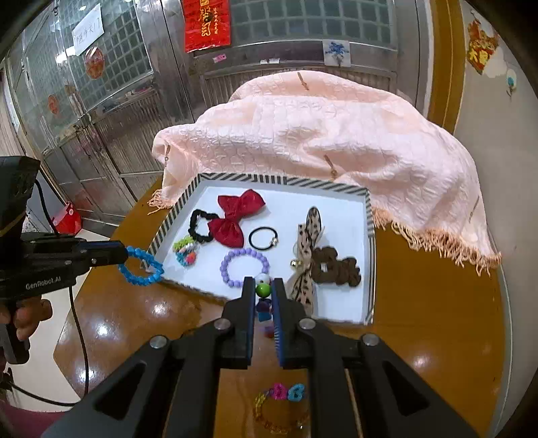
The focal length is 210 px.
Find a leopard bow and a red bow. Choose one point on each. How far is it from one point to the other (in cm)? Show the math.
Leopard bow: at (299, 286), depth ≈ 23.2 cm
Red bow: at (227, 231), depth ≈ 32.4 cm
Gap in the image plane ≈ 11.7 cm
Depth gap = 32.4 - 23.2 = 9.2 cm
Straight-line distance = √(gap in the image plane² + depth gap²) = √(11.7² + 9.2²) = 14.9 cm
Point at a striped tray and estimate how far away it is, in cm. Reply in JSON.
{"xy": [344, 207], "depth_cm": 33.7}
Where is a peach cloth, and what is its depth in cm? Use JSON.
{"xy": [281, 123], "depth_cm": 35.9}
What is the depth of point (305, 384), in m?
0.184
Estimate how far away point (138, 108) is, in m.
0.686
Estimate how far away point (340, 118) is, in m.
0.360
